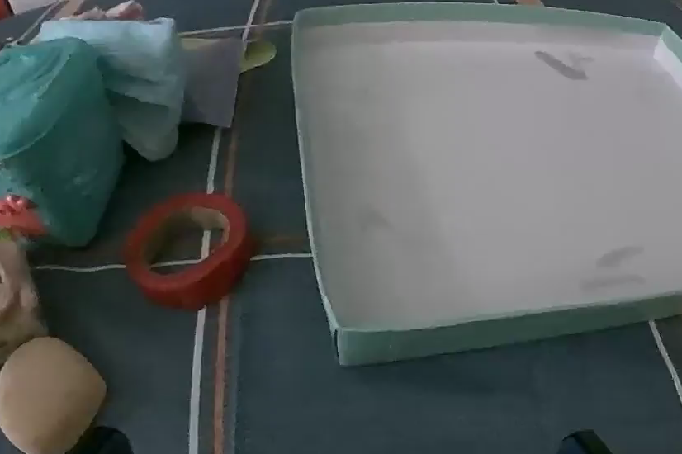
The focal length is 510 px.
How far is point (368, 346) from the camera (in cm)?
17.9
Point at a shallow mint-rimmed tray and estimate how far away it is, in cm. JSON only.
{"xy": [510, 172], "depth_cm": 24.9}
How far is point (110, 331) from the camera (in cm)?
20.8
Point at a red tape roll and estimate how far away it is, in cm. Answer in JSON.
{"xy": [194, 287], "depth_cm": 20.5}
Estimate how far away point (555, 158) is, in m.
0.26
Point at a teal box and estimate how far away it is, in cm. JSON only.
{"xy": [24, 142], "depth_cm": 17.2}
